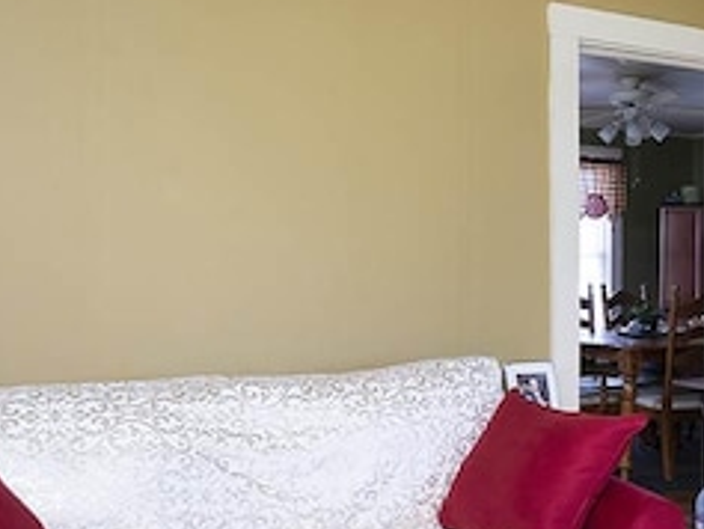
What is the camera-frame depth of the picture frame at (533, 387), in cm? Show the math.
Edge pixels: (504, 384), (556, 384)
Actual size parallel to the image plane ≈ 18.6 cm
Apparent size = 556 - 504 = 52 px
Focal length ≈ 870 px
Depth = focal length × actual size / apparent size = 870 × 18.6 / 52 = 311.2 cm
